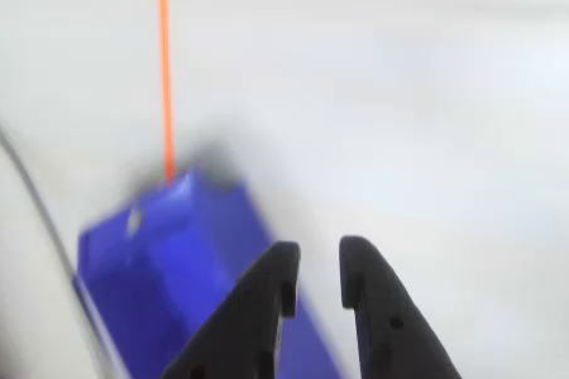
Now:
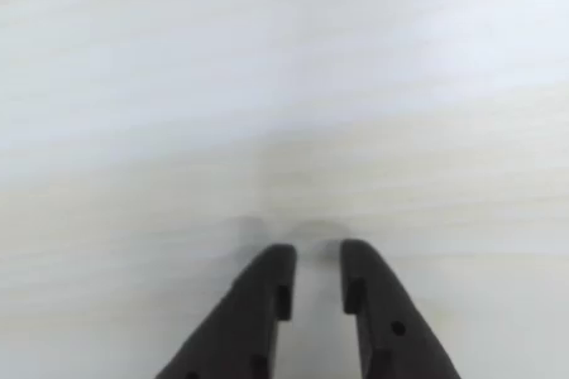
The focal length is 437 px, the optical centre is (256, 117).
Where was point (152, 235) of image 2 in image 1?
out of view
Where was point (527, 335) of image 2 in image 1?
out of view
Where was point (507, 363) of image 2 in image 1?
out of view
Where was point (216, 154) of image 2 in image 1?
out of view
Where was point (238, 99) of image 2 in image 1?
out of view
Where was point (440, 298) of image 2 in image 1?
out of view
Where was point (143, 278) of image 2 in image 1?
out of view
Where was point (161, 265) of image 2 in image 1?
out of view
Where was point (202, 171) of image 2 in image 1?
out of view
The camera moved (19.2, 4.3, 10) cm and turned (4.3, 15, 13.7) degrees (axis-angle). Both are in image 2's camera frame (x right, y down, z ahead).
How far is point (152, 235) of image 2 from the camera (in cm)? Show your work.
Match in image 1: out of view, so can't triangulate
Depth by eye: about 13.0 cm
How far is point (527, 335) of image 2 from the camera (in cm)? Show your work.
Match in image 1: out of view, so can't triangulate
Depth by eye: about 11.2 cm
